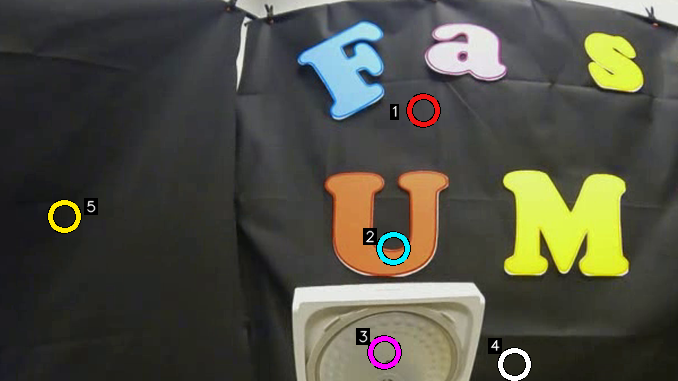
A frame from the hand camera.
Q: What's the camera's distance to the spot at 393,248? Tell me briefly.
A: About 87.2 cm.
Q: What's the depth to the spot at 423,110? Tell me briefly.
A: The spot at 423,110 sits about 91.9 cm away.
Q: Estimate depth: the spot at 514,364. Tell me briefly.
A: About 69.9 cm.
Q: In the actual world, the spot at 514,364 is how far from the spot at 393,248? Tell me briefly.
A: Just about 45.4 cm.
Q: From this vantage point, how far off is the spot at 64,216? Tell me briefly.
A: Approximately 59.0 cm.
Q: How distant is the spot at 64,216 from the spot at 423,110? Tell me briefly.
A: Around 88.8 cm.
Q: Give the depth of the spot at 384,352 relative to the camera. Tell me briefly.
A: Roughly 37.7 cm.
